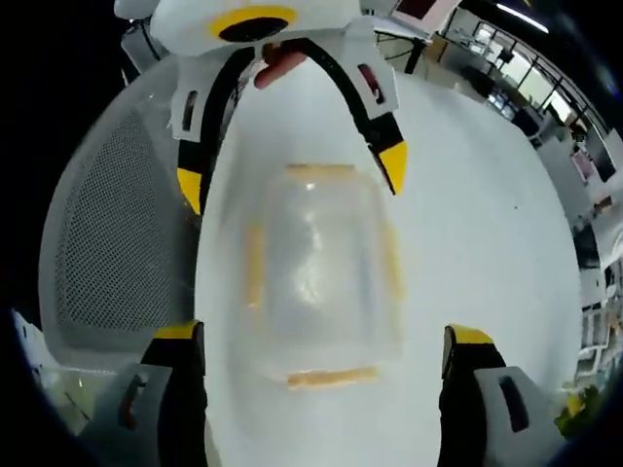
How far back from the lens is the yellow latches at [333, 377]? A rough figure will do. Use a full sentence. The yellow latches at [333, 377] appears at a camera distance of 180mm.
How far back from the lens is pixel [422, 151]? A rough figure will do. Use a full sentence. Pixel [422, 151] appears at a camera distance of 312mm.
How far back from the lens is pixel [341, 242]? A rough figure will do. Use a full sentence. Pixel [341, 242] appears at a camera distance of 235mm.
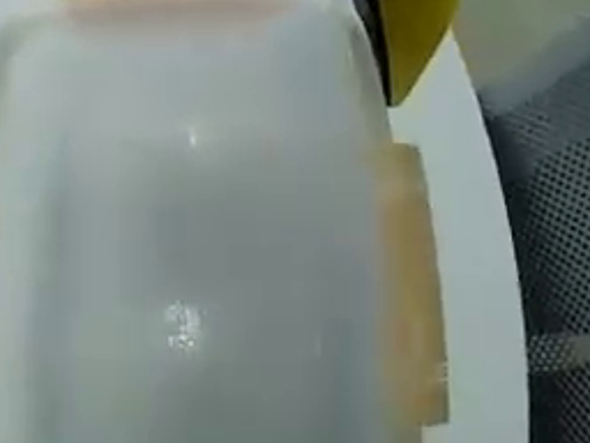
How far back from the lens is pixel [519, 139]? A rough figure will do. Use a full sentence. Pixel [519, 139] appears at a camera distance of 210mm.
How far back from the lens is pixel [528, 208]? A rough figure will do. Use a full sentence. Pixel [528, 208] appears at a camera distance of 216mm.
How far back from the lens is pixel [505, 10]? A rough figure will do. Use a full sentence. Pixel [505, 10] appears at a camera distance of 1383mm.
